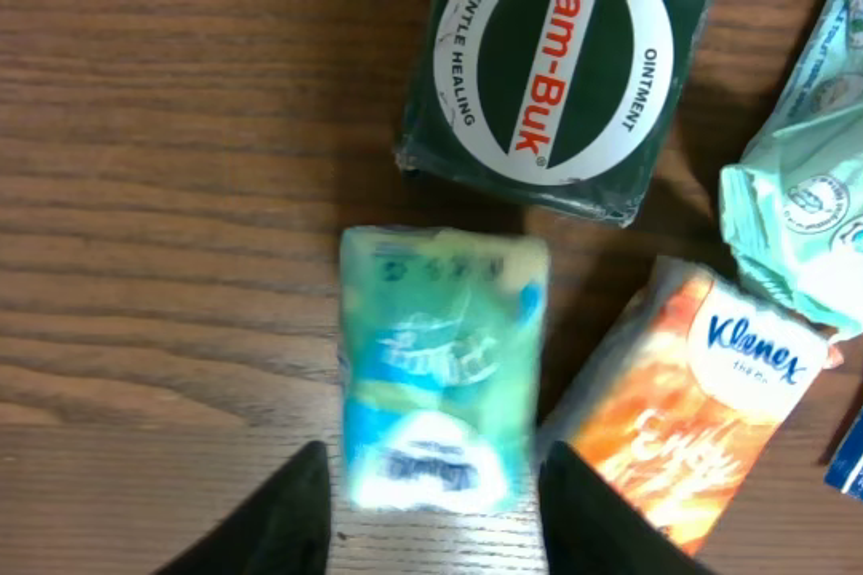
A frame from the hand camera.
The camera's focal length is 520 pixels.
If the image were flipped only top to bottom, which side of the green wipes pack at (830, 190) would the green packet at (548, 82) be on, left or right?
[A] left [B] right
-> [A]
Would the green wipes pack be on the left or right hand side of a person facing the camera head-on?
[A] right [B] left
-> [B]
